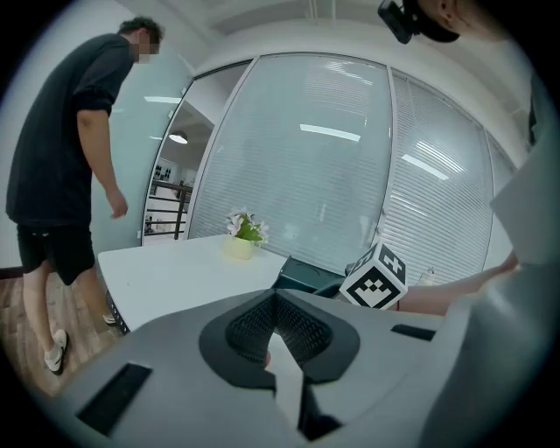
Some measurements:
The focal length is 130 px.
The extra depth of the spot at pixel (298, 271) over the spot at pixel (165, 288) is 16.0 centimeters.
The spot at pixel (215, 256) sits 45.6 centimeters from the camera.
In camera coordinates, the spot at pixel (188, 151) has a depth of 174.4 centimeters.
